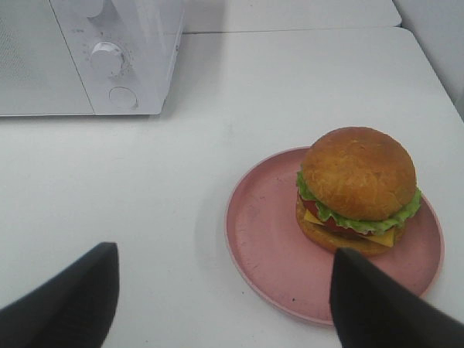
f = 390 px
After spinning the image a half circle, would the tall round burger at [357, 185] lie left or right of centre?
left
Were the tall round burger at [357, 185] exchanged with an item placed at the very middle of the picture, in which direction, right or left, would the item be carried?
right
